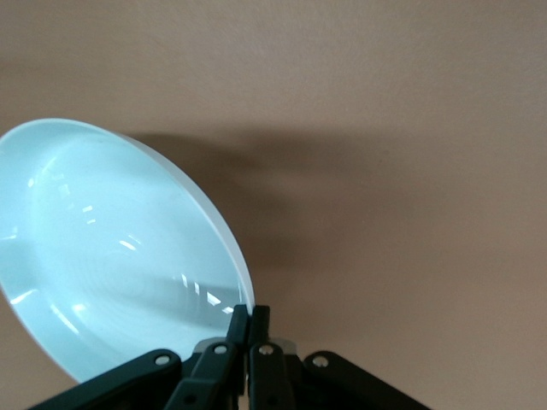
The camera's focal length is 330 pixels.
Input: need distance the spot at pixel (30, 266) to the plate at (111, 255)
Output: approx. 5.5 cm
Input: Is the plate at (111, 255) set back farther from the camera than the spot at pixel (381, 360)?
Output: no
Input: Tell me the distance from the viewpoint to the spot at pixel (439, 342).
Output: approx. 31.2 cm
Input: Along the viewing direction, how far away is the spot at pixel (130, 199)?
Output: approx. 18.3 cm
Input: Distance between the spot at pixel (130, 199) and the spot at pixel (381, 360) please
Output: approx. 27.4 cm
